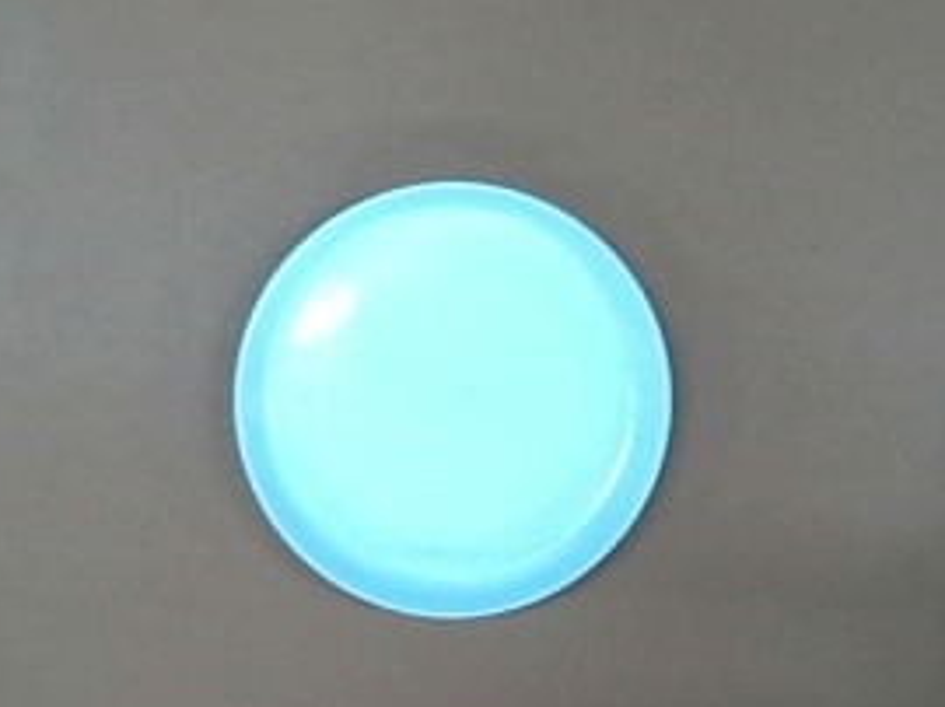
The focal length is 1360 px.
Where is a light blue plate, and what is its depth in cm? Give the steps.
Pixel: (453, 400)
Endpoints: (236, 400), (670, 400)
Span in pixels = 670 - 236 = 434 px
True span ≈ 18.6 cm
Depth = focal length * true span / span in pixels = 1360 * 18.6 / 434 = 58.3 cm
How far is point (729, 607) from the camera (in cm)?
60.7
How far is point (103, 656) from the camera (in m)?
0.609
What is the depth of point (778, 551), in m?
0.605
